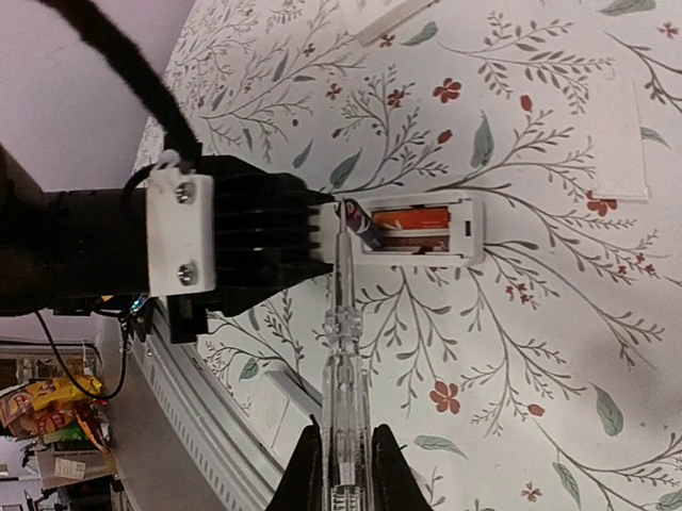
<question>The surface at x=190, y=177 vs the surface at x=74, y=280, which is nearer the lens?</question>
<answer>the surface at x=190, y=177</answer>
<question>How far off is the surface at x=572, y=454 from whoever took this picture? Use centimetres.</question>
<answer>roughly 12.7 cm</answer>
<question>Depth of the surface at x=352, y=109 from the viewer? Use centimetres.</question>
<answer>roughly 23.5 cm</answer>
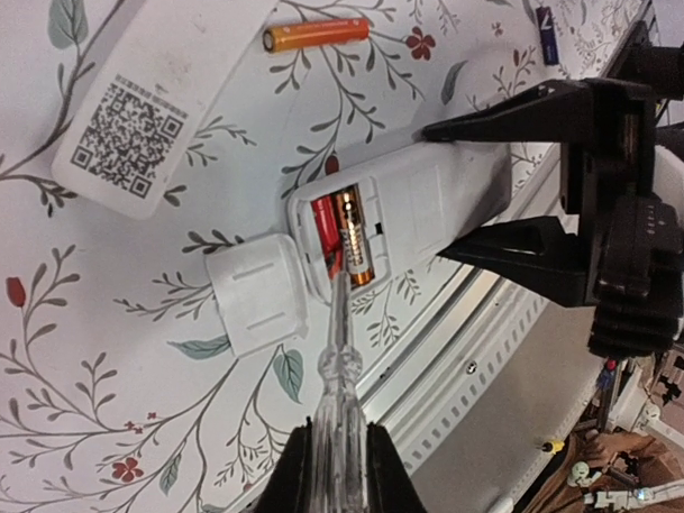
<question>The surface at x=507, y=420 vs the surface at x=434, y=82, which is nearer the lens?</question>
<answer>the surface at x=434, y=82</answer>
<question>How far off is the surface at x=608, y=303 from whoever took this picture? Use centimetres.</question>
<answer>roughly 7.6 cm</answer>
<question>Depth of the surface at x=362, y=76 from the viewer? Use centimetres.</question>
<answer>roughly 15.2 cm</answer>
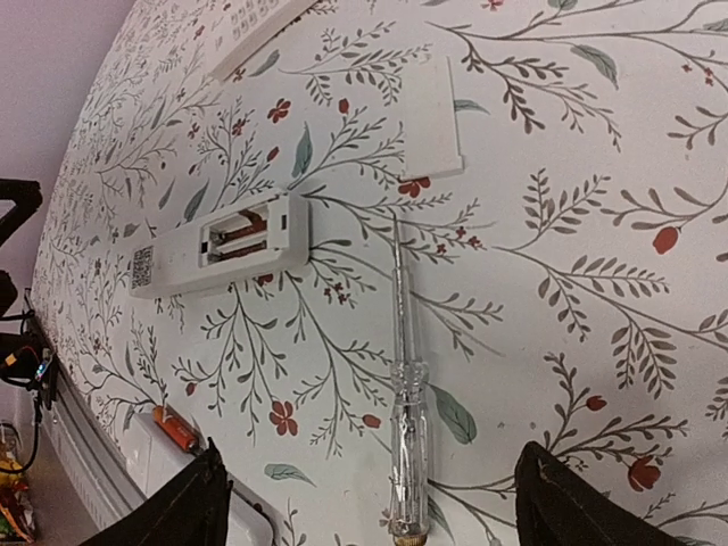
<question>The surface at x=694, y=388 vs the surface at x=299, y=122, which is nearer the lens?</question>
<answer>the surface at x=694, y=388</answer>
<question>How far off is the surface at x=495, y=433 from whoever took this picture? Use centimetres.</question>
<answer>roughly 12.5 cm</answer>
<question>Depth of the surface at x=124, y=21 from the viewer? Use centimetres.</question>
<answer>roughly 54.5 cm</answer>
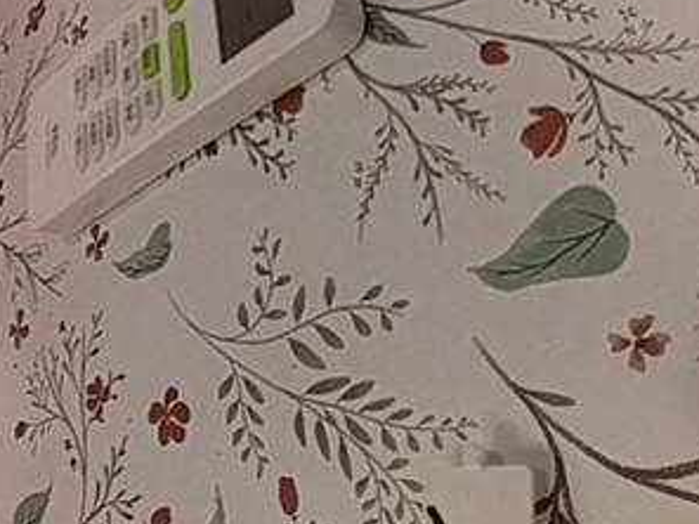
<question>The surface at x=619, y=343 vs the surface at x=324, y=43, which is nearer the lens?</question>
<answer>the surface at x=619, y=343</answer>
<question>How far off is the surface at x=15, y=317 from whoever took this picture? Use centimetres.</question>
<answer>roughly 28.4 cm</answer>
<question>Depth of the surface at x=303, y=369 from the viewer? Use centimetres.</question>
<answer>roughly 19.4 cm</answer>
